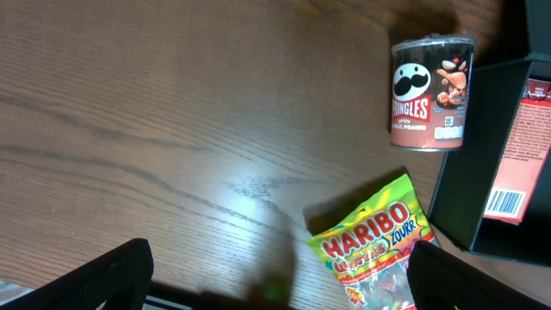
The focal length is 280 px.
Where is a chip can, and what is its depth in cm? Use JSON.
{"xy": [431, 59], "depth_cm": 24.6}
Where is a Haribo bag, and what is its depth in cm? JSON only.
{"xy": [364, 248], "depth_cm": 32.5}
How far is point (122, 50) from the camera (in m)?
0.32
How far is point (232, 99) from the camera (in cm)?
32.8
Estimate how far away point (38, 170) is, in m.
0.36
